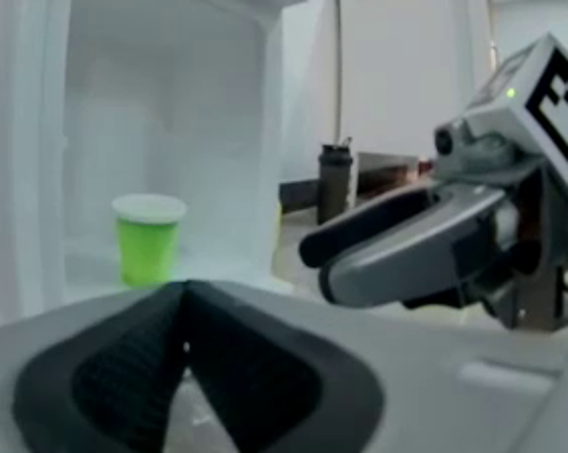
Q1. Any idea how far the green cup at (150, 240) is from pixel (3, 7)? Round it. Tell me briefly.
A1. About 21cm, straight-line.

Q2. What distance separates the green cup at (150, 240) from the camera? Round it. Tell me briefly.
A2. 25cm, roughly.

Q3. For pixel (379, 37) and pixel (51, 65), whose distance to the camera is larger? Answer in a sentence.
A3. The farther one is pixel (379, 37).

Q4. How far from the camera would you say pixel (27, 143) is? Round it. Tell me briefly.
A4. About 11cm from the camera.

